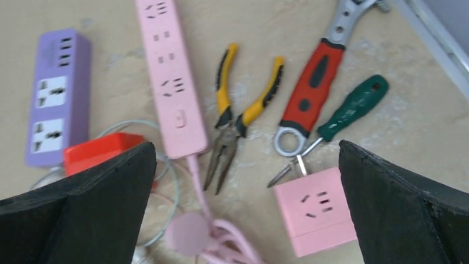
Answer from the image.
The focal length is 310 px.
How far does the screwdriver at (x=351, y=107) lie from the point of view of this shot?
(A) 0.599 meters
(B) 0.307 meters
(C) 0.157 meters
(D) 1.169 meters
B
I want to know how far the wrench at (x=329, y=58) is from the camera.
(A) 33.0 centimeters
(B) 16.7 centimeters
A
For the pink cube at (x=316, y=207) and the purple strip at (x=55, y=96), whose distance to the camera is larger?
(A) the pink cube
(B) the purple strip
B
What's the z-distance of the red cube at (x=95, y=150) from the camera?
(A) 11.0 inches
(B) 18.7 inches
A
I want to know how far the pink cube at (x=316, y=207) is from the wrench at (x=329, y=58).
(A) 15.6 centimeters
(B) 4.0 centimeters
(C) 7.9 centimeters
A
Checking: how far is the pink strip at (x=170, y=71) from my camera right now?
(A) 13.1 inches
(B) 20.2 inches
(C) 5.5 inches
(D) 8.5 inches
A
